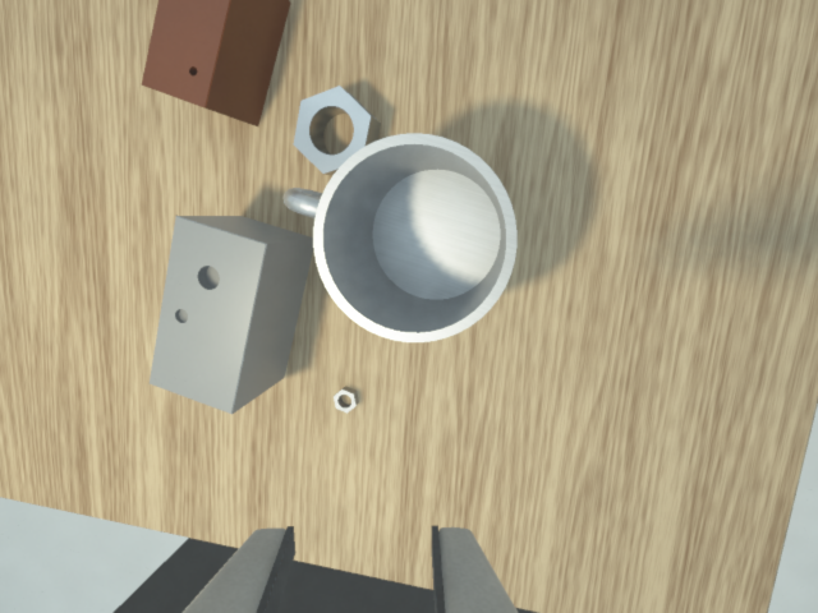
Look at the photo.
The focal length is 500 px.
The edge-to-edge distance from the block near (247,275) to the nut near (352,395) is 1.4 inches.
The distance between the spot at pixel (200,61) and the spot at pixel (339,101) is 2.6 inches.
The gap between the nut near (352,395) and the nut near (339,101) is 4.9 inches.
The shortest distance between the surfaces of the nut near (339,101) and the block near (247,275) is 1.5 inches.
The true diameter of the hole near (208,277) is 0.5 inches.
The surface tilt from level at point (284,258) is 90 deg.
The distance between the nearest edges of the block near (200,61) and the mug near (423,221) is 2.1 inches.
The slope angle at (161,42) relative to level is 0 deg.
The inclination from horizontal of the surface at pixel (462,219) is 0 deg.
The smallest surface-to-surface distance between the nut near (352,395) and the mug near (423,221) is 2.5 inches.
